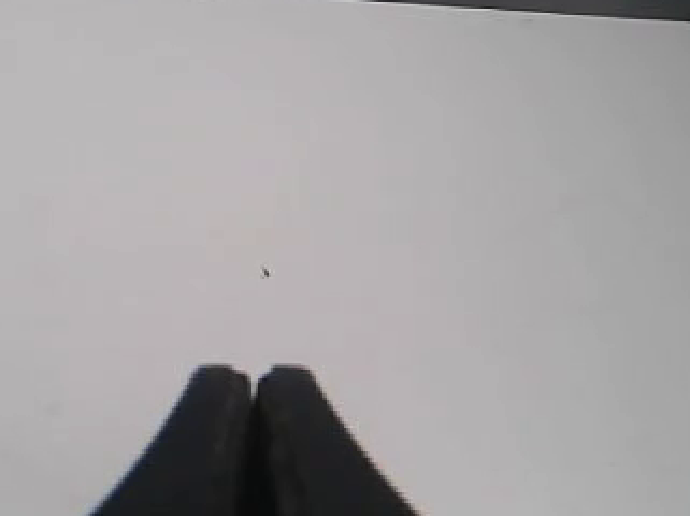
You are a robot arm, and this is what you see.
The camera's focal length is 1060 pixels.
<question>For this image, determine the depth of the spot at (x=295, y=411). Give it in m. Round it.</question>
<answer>The camera is 0.11 m from the spot at (x=295, y=411).</answer>
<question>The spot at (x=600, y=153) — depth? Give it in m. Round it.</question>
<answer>Close to 0.52 m.</answer>
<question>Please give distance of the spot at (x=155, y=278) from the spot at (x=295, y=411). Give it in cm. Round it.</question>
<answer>The distance is about 31 cm.</answer>
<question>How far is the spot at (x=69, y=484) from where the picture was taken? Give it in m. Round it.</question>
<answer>That's 0.32 m.</answer>
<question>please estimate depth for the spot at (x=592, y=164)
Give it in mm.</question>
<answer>516 mm from the camera.</answer>
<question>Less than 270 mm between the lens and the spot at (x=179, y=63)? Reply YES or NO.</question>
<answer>NO.</answer>
